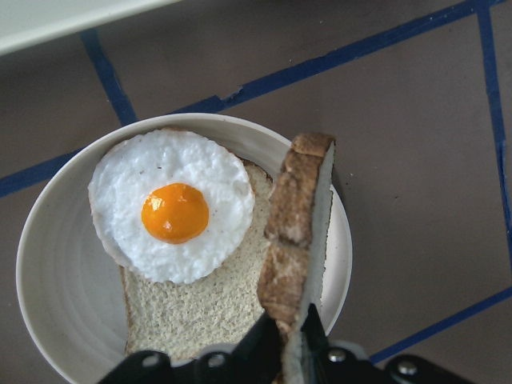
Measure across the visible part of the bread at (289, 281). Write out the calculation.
True span: about 8.5 cm
Edges: (281, 363), (306, 133)
Span in the image = sqrt((306 - 281)^2 + (363 - 133)^2) = 231 px
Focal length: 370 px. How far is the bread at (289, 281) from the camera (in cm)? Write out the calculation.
Distance from the camera = focal length * true span / span in the image = 370 * 8.5 / 231 = 13.6 cm
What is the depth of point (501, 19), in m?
0.253
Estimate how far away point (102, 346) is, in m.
0.238
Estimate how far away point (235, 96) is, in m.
0.229
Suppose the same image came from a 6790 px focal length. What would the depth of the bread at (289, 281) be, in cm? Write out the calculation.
Distance from the camera = focal length * true span / span in the image = 6790 * 8.5 / 231 = 249.8 cm
